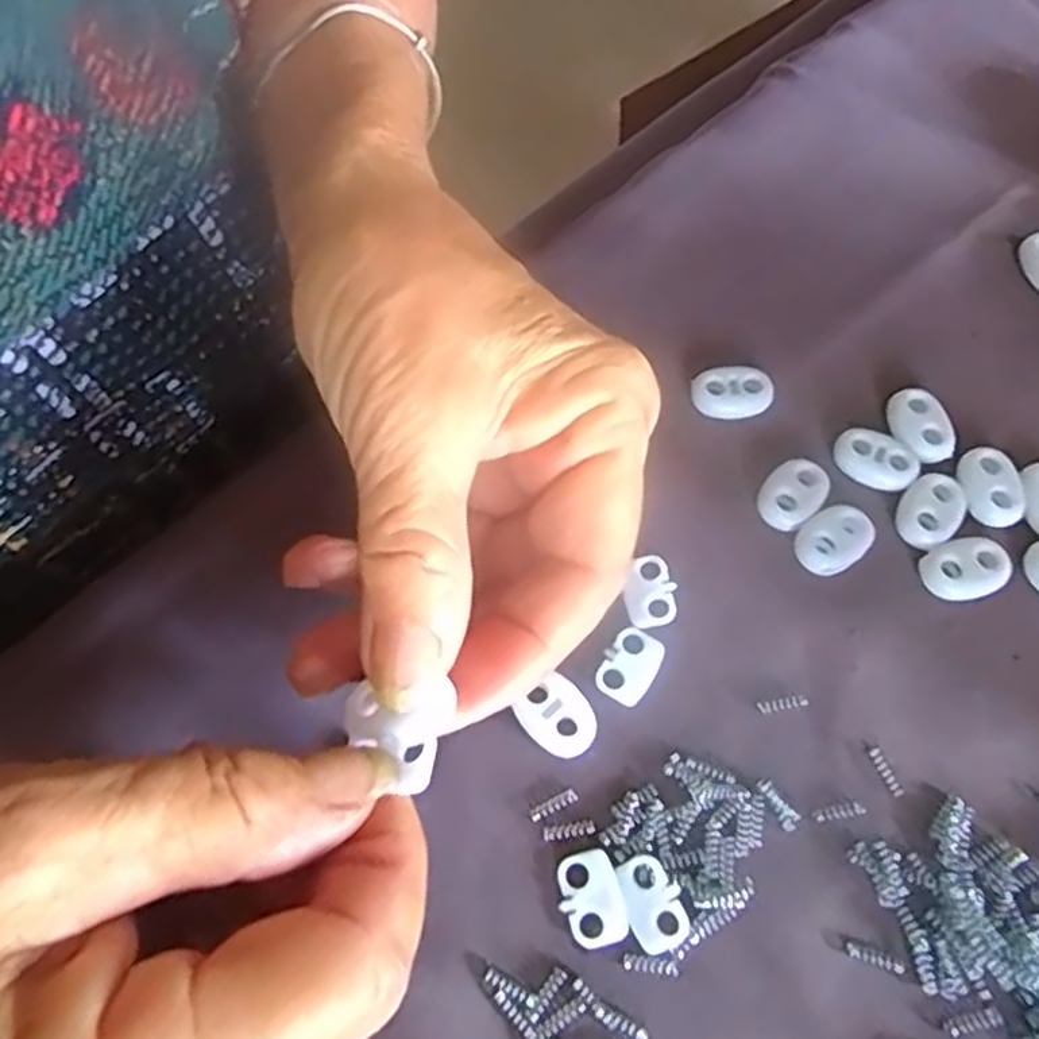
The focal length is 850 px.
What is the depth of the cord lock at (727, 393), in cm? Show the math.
Edges: (690, 393), (774, 393)
True span: about 2.4 cm
Apparent span = 774 - 690 = 84 px
Distance from the camera = focal length * true span / apparent span = 850 * 2.4 / 84 = 24.3 cm
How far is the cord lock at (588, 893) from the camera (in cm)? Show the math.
Edges: (576, 853), (606, 947)
True span: about 2.1 cm
Apparent span = sqrt((606 - 576)^2 + (947 - 853)^2) = 99 px
Distance from the camera = focal length * true span / apparent span = 850 * 2.1 / 99 = 18.0 cm
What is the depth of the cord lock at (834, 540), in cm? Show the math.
Edges: (800, 564), (867, 515)
True span: about 2.1 cm
Apparent span = sqrt((867 - 800)^2 + (564 - 515)^2) = 83 px
Distance from the camera = focal length * true span / apparent span = 850 * 2.1 / 83 = 21.5 cm
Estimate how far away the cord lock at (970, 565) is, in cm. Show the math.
Edges: (917, 569), (1012, 569)
True span: about 2.4 cm
Apparent span = 1012 - 917 = 95 px
Distance from the camera = focal length * true span / apparent span = 850 * 2.4 / 95 = 21.5 cm
